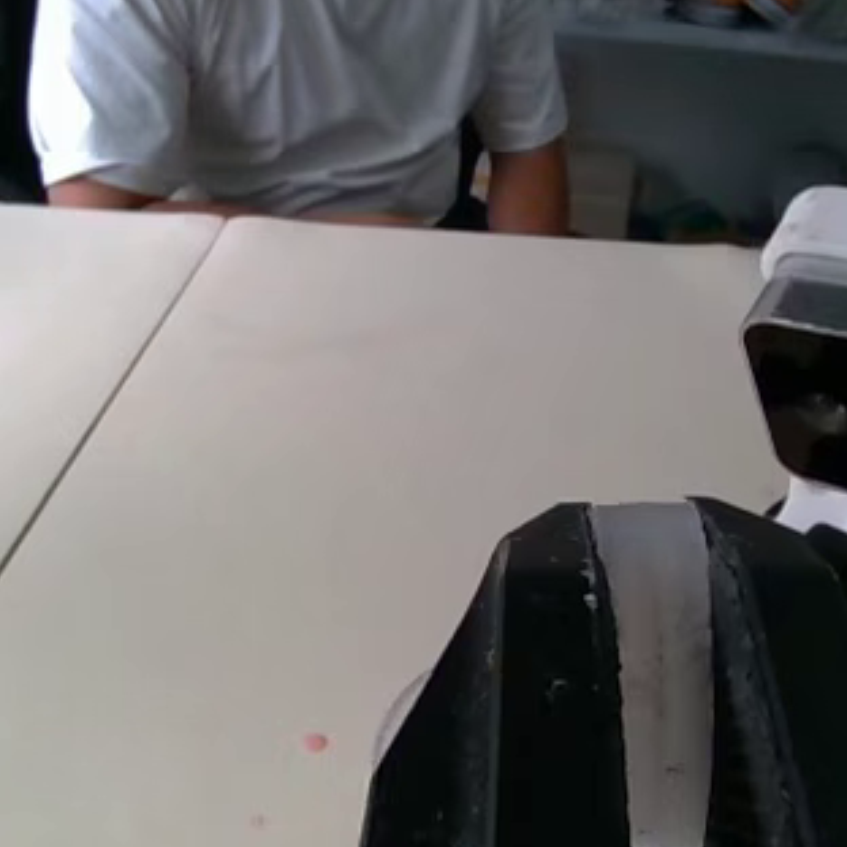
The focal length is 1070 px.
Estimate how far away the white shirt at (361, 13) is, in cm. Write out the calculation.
Real span ≈ 48.2 cm
Edge pixels: (39, 13), (547, 13)
Span in pixels = 547 − 39 = 508 px
Distance from the camera = focal length × real span / span in pixels = 1070 × 48.2 / 508 = 101.5 cm
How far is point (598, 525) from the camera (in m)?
0.089
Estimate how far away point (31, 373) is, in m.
0.532
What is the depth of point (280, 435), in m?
0.501
